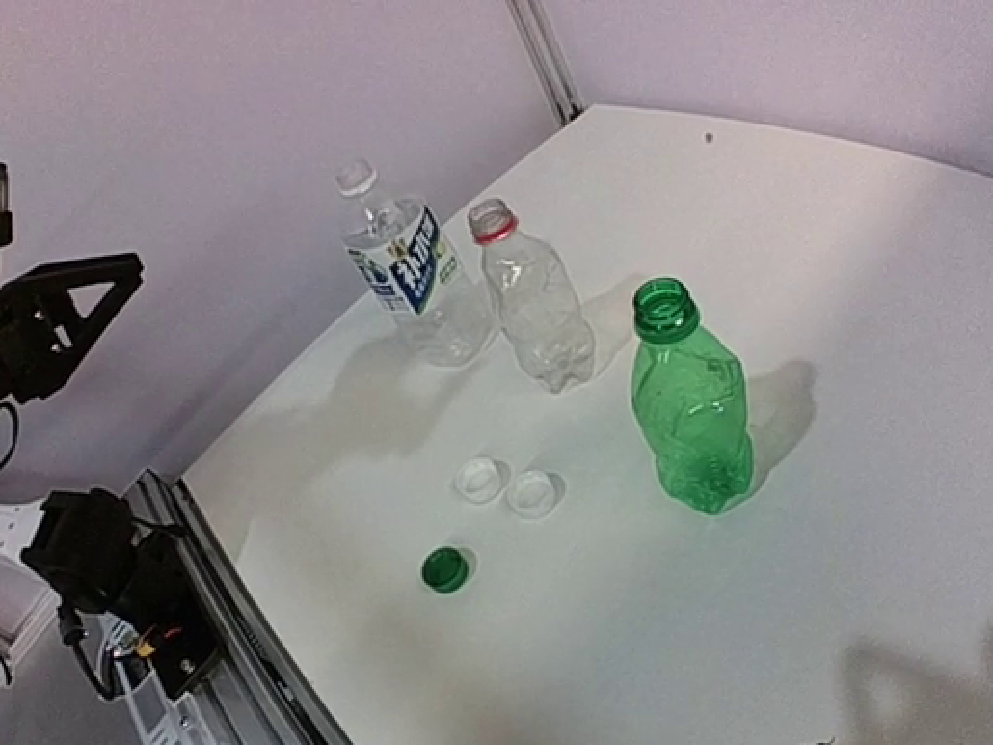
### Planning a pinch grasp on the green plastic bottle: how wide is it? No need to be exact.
2 in.

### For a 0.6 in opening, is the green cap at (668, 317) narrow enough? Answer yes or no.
No.

